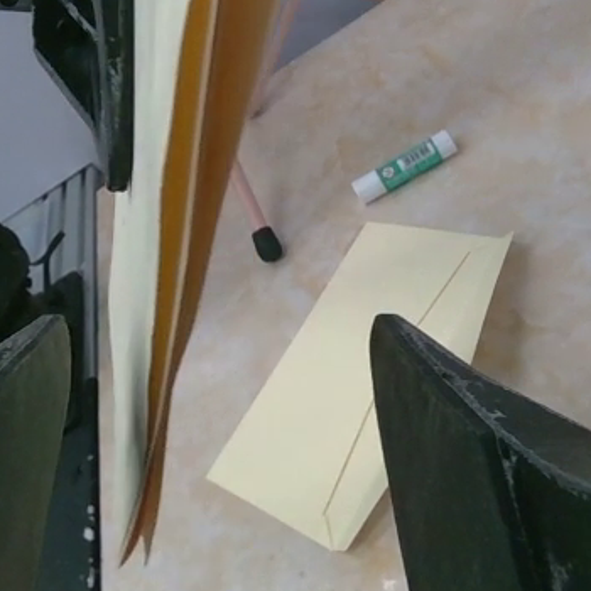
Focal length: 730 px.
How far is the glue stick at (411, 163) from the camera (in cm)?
53.3
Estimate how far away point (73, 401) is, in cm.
59.4
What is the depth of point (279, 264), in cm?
57.5
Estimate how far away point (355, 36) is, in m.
0.758
